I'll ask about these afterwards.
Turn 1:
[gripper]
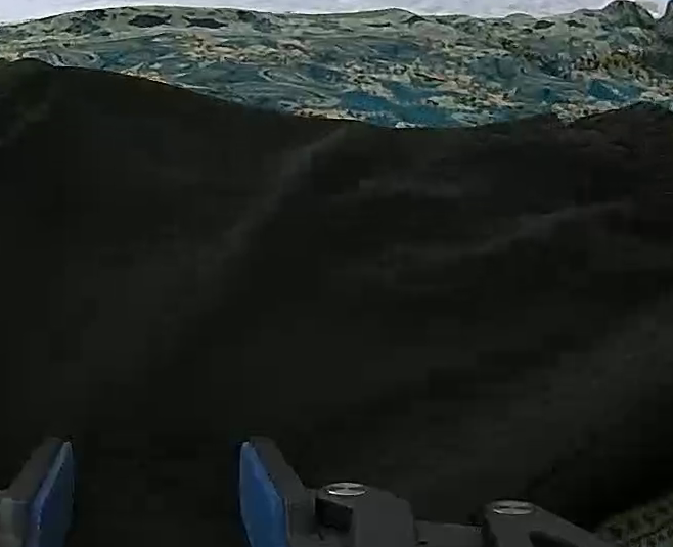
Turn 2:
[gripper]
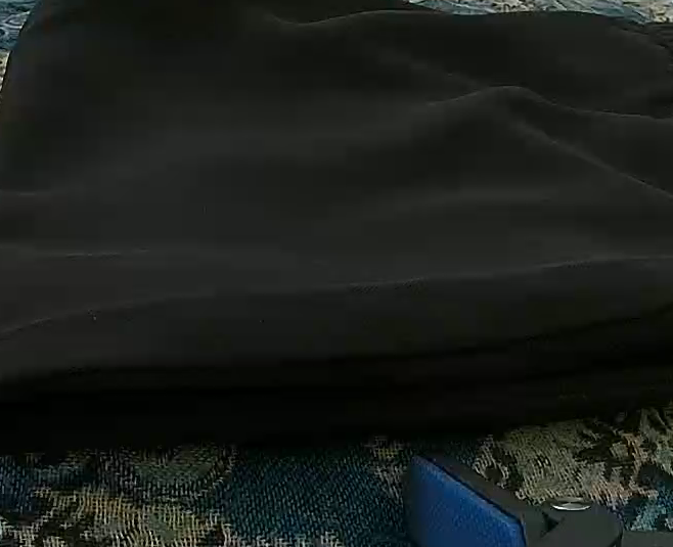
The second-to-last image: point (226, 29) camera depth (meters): 0.634
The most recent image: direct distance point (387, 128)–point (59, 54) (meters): 0.113
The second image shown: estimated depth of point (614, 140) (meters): 0.267
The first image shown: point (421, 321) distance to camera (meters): 0.211
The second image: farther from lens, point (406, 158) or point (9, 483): point (406, 158)
